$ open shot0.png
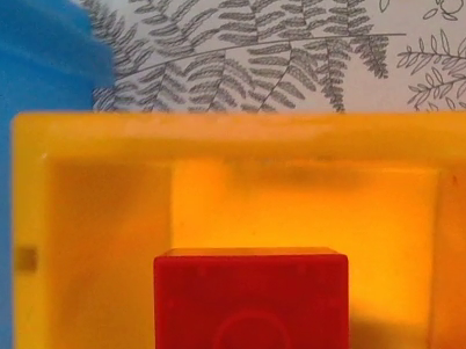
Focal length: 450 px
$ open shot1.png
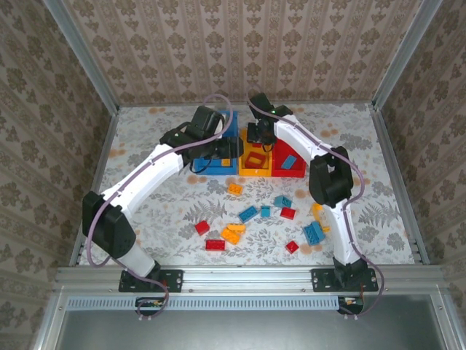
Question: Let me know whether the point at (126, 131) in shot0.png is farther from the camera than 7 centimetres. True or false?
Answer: True

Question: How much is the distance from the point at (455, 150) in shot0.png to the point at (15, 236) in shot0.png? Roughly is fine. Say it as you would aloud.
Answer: Ten centimetres

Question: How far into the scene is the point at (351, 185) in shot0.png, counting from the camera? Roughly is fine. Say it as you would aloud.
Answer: Sixteen centimetres

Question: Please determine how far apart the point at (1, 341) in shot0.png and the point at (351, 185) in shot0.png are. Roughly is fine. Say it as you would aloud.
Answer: Twelve centimetres

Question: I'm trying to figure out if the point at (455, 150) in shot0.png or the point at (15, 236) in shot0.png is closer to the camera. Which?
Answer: The point at (455, 150) in shot0.png

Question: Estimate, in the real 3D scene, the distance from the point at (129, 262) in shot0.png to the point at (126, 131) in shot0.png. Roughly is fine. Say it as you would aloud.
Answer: Six centimetres

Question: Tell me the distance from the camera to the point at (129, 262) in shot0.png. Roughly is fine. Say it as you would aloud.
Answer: Fourteen centimetres

